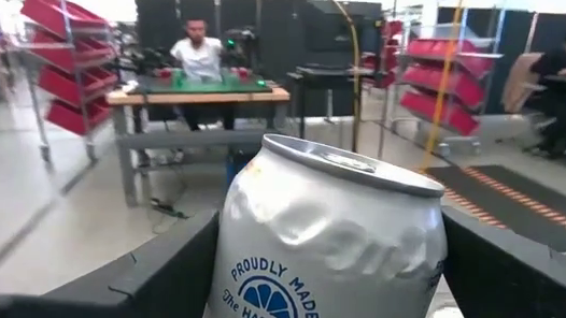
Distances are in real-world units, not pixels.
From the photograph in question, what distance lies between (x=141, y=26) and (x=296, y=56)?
112.6cm

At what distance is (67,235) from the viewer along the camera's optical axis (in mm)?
1834

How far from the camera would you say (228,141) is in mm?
2079

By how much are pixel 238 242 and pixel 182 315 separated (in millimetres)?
20

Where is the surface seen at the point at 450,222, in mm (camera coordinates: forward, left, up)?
(91, -45, -17)

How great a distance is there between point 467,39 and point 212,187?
239.8cm

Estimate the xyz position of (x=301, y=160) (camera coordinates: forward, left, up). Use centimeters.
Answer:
(8.3, -0.5, 0.0)

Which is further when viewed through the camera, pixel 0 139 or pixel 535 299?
pixel 0 139

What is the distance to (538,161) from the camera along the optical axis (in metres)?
3.027

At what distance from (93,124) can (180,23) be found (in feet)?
3.395

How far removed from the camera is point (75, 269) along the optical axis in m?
1.592

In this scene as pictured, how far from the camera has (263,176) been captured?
8.7cm

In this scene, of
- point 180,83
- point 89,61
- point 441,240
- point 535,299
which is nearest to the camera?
point 535,299

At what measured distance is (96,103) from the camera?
8.982ft

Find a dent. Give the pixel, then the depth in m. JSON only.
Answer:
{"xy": [359, 241], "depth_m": 0.076}

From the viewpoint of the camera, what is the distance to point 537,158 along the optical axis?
3.115m

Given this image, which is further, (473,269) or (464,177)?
(464,177)

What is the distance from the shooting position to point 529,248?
0.072 meters
